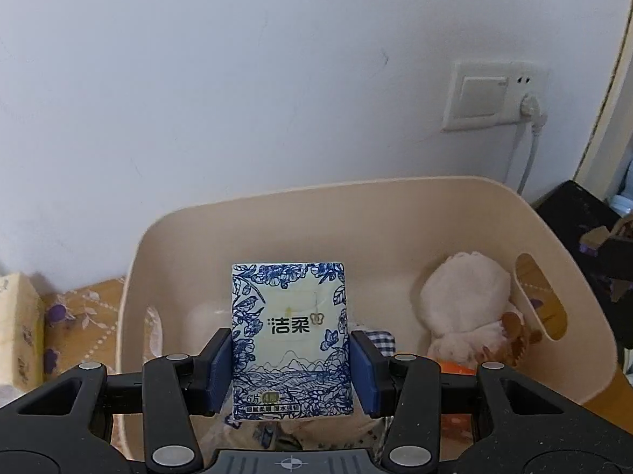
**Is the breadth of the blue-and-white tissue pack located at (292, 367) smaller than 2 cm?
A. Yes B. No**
B. No

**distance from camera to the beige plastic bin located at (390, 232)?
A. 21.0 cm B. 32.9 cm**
B. 32.9 cm

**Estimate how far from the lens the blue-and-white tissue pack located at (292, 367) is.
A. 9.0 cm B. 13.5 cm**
B. 13.5 cm

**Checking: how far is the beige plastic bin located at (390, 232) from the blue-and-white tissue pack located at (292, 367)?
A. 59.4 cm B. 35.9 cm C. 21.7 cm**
C. 21.7 cm

